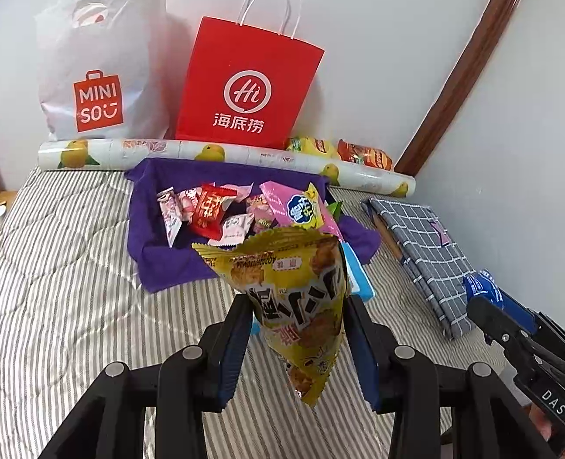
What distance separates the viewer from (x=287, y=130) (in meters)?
0.511

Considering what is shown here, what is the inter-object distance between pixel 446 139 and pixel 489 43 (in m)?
0.362

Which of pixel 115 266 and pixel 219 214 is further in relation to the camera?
pixel 219 214

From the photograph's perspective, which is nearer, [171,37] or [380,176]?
[171,37]

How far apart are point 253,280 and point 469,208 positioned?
2.464 ft

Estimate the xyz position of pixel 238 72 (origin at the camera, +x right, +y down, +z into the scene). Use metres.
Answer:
(-0.077, -0.267, 0.397)

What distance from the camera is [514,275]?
0.480m

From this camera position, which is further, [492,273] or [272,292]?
[492,273]

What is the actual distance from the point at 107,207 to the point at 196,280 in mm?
187

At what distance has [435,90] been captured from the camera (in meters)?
0.626

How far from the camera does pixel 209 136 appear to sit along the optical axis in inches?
18.75

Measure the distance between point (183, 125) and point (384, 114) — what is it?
53.5 centimetres

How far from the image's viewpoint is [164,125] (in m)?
0.445

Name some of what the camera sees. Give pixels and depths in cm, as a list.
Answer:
- white Miniso bag (102, 69): 28.5 cm
- lemon-print roll (222, 154): 44.4 cm
- yellow snack bag (293, 292): 8.6 cm
- red paper bag (250, 91): 42.8 cm
- purple cloth tray (145, 245): 27.2 cm

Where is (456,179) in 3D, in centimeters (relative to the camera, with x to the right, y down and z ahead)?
(50.8, -14.8, 65.7)

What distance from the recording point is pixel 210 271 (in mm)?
313

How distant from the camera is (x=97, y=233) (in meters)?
0.304

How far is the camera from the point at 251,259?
97 millimetres
